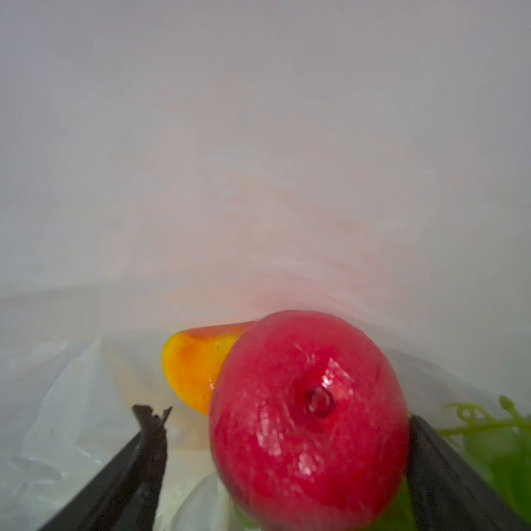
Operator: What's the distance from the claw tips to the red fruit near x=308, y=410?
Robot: Roughly 2.3 centimetres.
